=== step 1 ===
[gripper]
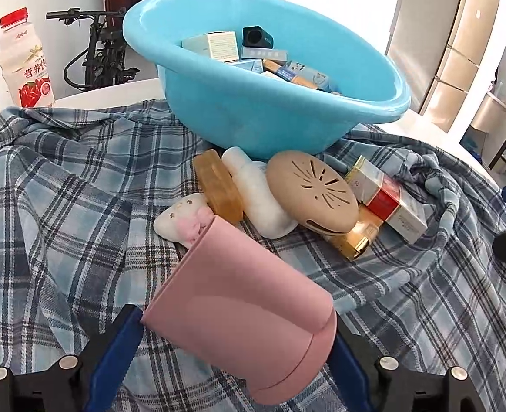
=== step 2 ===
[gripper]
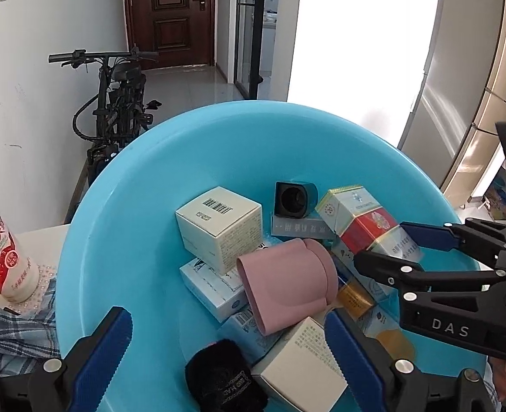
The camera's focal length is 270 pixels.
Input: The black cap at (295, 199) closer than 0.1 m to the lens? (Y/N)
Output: N
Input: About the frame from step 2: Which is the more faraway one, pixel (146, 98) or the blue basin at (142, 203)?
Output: The more distant is pixel (146, 98).
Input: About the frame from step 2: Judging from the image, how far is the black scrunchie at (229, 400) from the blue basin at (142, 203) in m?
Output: Looks like 0.147 m.
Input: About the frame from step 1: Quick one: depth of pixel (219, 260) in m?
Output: Its depth is about 0.084 m.
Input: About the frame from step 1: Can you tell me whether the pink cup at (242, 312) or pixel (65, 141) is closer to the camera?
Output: Closer: the pink cup at (242, 312)
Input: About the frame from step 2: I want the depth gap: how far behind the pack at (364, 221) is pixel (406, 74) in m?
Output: Something like 1.188 m.
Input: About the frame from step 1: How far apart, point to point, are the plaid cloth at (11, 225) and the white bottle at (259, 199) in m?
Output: ~0.193 m
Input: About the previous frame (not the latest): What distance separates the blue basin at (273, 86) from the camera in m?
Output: The blue basin at (273, 86) sits about 0.149 m away.
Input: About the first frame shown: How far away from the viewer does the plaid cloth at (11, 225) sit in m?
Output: Somewhere near 0.137 m.
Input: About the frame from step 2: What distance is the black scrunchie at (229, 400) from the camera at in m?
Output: Close to 0.144 m.
